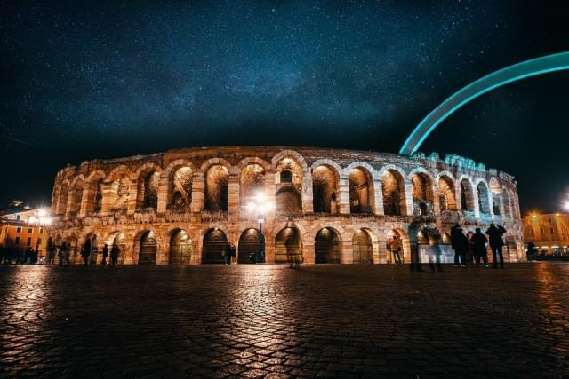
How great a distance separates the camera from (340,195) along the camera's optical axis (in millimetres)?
21859

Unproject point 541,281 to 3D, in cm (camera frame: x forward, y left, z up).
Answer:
(661, -568, -204)

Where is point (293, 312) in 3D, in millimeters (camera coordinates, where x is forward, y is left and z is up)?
(3352, -105, -1384)

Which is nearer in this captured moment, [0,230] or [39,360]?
[39,360]

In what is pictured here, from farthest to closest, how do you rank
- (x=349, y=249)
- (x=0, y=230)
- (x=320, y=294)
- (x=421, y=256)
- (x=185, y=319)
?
(x=0, y=230) → (x=349, y=249) → (x=421, y=256) → (x=320, y=294) → (x=185, y=319)

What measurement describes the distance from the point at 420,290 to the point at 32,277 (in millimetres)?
10366

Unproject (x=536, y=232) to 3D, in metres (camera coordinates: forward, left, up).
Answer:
(62.84, -52.91, -8.96)

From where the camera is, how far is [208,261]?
69.7 feet

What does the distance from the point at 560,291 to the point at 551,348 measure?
159 inches

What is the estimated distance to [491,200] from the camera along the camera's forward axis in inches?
1056

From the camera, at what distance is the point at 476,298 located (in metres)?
4.26

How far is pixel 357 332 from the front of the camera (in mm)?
2488

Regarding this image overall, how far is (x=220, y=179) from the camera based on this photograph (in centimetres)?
2419

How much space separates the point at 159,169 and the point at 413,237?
771 inches

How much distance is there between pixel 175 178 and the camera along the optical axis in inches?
939

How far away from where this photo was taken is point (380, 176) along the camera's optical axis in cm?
2275

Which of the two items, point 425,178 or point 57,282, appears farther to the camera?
point 425,178

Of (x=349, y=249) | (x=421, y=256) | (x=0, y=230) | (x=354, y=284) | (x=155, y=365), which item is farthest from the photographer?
(x=0, y=230)

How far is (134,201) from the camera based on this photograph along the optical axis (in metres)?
22.5

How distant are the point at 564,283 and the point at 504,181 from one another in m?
27.8

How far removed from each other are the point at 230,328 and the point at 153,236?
21704mm

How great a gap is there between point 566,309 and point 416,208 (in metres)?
21.5

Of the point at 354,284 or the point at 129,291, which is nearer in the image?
the point at 129,291
